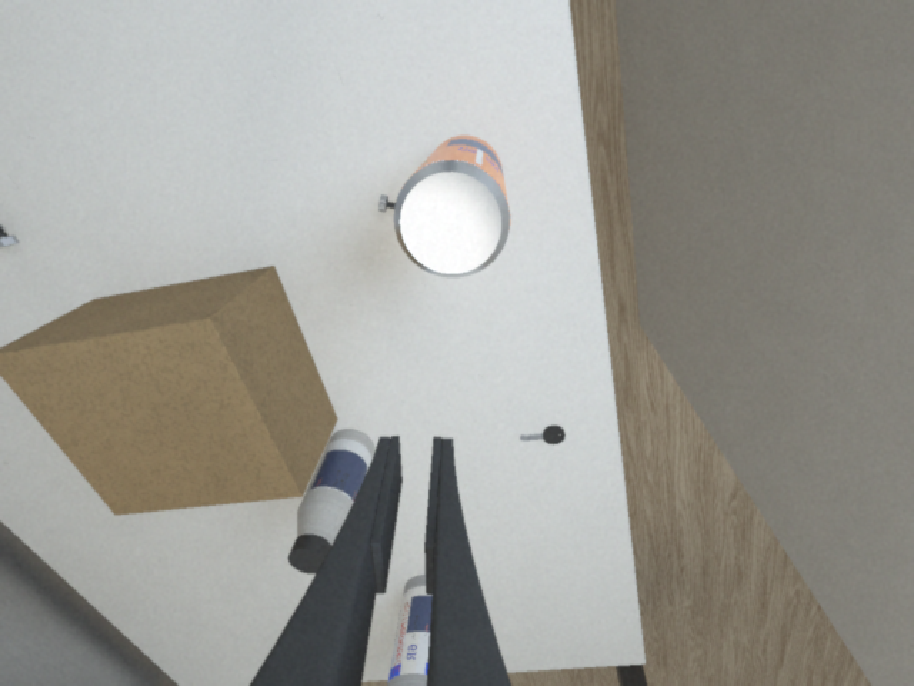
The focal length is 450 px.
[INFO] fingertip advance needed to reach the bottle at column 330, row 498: 6.5 inches
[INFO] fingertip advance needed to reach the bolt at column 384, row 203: 9.3 inches
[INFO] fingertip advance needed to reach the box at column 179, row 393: 6.2 inches
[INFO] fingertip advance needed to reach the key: 9.3 inches
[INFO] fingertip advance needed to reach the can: 4.4 inches
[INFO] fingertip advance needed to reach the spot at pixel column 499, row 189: 4.5 inches
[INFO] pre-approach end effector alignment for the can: right 0.3 inches and up 1.5 inches
